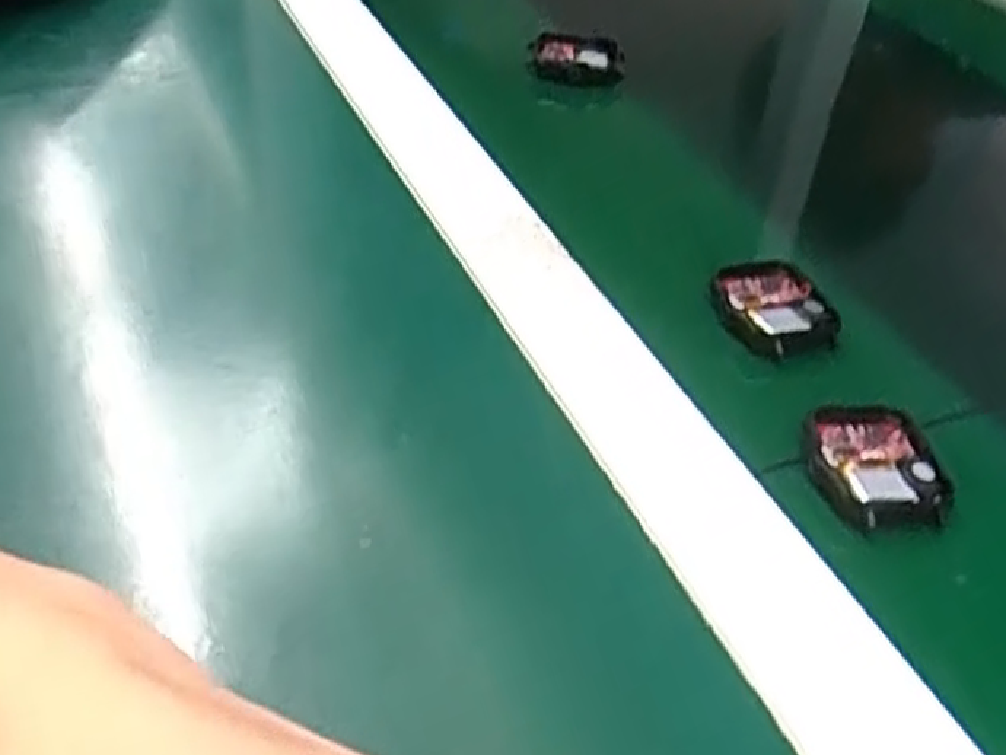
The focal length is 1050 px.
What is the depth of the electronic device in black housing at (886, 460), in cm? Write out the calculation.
Endpoints: (806, 470), (945, 471)
Actual span ≈ 4.3 cm
Apparent span = √((945 − 806)² + (471 − 470)²) = 139 px
Depth = focal length × actual span ÷ apparent span = 1050 × 4.3 ÷ 139 = 32.5 cm
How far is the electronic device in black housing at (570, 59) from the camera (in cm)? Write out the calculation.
Endpoints: (528, 50), (624, 61)
Actual span ≈ 4.9 cm
Apparent span = √((624 − 528)² + (61 − 50)²) = 97 px
Depth = focal length × actual span ÷ apparent span = 1050 × 4.9 ÷ 97 = 53.0 cm
